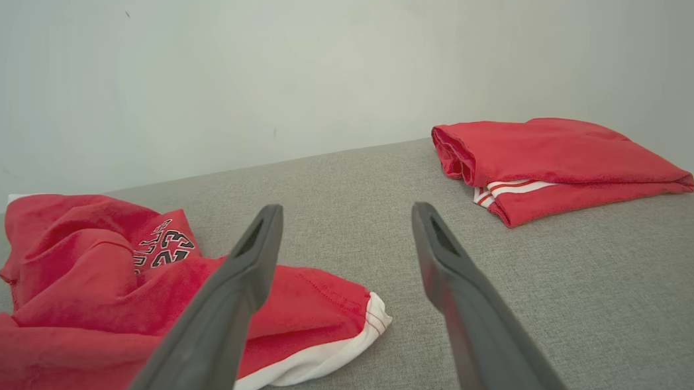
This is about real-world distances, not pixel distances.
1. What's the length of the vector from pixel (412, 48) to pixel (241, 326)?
21.9 inches.
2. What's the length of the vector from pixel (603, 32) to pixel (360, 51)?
16.6 inches.
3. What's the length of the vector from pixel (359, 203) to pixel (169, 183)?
11.9 inches.
